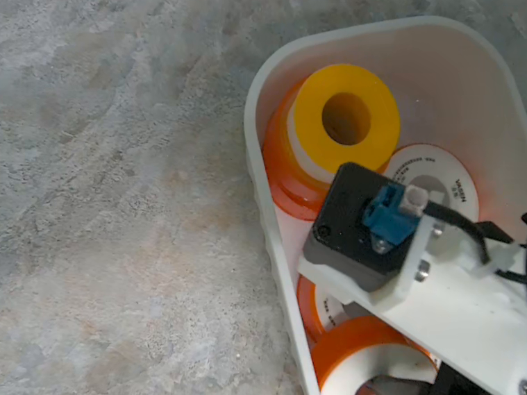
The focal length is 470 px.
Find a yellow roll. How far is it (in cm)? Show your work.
Location: (344, 109)
Endpoints: (288, 133), (397, 108)
Apparent span = √((397 − 288)² + (133 − 108)²) = 112 px
Actual span ≈ 6.2 cm
Distance = focal length × actual span ÷ apparent span = 470 × 6.2 ÷ 112 = 26.0 cm
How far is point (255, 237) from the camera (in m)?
0.304
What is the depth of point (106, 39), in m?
0.315
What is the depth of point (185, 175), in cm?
30.5
